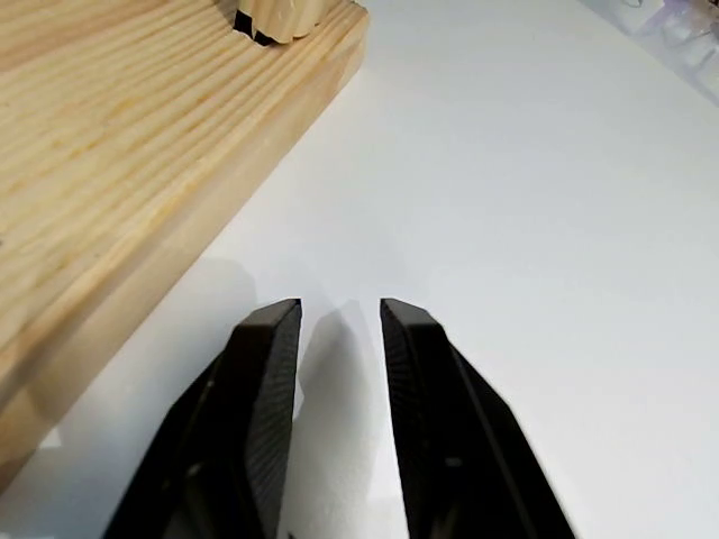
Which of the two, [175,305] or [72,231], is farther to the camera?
[175,305]

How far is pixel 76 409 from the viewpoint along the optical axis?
9.3 cm

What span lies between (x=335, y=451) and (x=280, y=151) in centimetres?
12.0

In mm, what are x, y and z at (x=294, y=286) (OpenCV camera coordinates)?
(-20, -1, 124)

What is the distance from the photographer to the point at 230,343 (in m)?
0.074

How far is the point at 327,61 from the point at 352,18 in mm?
42

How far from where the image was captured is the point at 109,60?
0.383 ft

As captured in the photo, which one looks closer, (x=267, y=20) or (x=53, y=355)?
(x=53, y=355)

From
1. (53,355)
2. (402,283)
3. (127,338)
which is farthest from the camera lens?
(402,283)

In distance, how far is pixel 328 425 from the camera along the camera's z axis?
10.3 centimetres

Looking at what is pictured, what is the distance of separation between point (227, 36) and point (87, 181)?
0.093 m

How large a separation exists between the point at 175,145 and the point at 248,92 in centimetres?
3.9

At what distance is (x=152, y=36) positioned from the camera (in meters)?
0.129

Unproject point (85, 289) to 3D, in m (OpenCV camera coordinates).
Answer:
(-0.061, 0.000, 0.079)

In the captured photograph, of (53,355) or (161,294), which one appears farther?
(161,294)

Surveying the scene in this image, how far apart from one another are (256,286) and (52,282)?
5.6 centimetres

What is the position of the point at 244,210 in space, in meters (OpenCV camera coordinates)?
(-0.042, -0.031, 0.137)

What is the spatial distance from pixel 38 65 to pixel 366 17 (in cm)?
14.7

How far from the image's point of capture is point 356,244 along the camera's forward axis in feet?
0.452

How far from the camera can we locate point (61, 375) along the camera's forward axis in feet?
0.274

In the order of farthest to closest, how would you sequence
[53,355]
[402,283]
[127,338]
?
1. [402,283]
2. [127,338]
3. [53,355]

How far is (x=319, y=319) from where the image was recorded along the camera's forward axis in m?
0.121

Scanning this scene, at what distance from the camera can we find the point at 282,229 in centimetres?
13.5
